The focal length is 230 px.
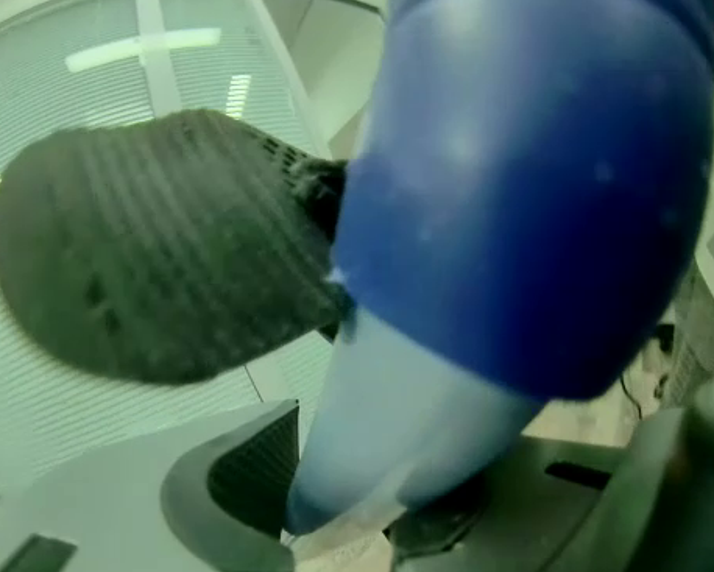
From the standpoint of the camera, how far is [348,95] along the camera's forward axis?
7.272ft

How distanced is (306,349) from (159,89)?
97.9cm

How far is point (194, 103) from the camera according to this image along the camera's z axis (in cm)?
50.5

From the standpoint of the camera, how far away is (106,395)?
38.5cm

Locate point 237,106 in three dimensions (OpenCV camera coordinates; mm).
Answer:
(-366, -597, 593)

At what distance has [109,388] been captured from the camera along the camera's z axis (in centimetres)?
39.2

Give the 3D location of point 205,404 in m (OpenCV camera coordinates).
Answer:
(-0.426, 0.352, 0.548)

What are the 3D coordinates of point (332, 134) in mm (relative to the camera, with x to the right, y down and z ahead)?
(-255, -1983, 2764)

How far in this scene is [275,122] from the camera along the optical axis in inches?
26.61

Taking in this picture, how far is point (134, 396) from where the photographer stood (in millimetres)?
433

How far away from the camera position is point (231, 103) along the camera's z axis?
579 millimetres

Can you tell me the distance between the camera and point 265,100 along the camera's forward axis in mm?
650

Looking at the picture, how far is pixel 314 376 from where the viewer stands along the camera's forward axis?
30.21 inches
